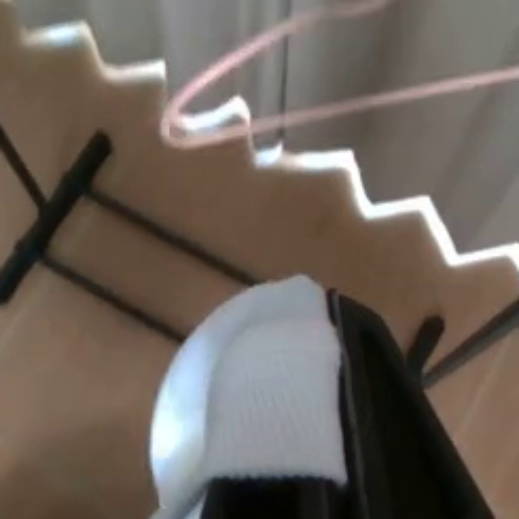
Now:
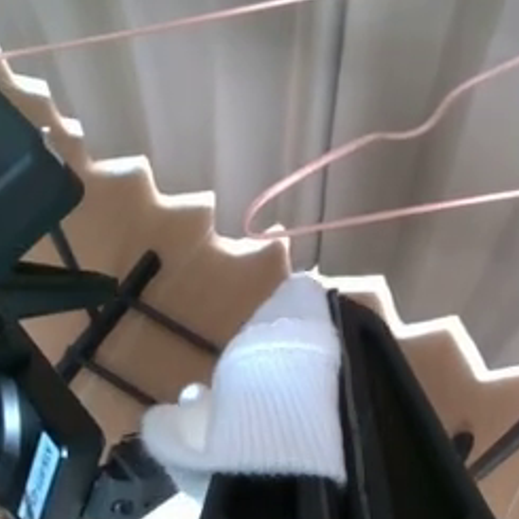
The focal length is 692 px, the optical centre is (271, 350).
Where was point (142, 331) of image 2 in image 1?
[97, 220]
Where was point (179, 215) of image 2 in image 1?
[127, 88]
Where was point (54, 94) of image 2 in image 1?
out of view
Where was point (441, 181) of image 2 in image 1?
[412, 50]
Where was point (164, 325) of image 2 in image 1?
[119, 213]
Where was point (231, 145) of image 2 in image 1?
[179, 7]
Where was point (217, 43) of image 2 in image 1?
out of view
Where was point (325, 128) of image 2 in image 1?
out of view
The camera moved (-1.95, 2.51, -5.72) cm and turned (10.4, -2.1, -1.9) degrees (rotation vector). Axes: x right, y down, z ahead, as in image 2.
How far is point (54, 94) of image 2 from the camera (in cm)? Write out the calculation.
Match in image 1: out of view, so can't triangulate
Estimated depth ≈ 163.2 cm
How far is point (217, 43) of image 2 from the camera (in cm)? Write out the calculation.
Match in image 1: out of view, so can't triangulate
Estimated depth ≈ 105.6 cm
